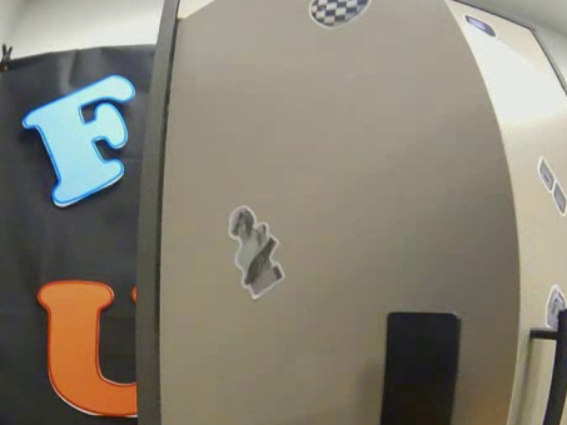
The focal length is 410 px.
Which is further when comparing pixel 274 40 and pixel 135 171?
pixel 135 171

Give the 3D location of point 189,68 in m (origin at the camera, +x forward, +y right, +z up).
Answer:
(0.343, -0.079, 0.156)

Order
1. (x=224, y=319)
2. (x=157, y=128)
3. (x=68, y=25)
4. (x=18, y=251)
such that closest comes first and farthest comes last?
(x=224, y=319) < (x=157, y=128) < (x=18, y=251) < (x=68, y=25)

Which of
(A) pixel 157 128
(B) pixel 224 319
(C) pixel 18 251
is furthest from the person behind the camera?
(C) pixel 18 251

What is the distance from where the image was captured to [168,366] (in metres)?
0.28

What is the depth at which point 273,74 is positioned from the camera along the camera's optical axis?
0.29 metres

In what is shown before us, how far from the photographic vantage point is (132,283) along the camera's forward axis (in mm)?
766

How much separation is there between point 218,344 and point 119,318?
572mm

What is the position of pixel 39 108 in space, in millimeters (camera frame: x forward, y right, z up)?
(826, -570, 331)

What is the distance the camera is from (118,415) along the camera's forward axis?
2.200ft

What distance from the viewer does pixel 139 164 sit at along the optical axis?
0.84 metres

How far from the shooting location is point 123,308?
0.75 m

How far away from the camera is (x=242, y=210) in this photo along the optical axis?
276 millimetres

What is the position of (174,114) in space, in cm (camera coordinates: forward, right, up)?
(33.8, -9.2, 10.3)

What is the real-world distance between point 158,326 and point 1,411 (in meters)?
0.69

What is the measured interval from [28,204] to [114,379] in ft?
1.57

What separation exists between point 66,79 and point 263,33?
79.6 cm

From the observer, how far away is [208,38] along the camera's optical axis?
0.34 m

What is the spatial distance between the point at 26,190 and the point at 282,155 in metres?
0.75

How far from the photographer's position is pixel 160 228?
313 mm

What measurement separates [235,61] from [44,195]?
2.194 ft

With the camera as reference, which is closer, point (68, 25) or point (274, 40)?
point (274, 40)

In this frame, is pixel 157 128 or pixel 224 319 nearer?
pixel 224 319
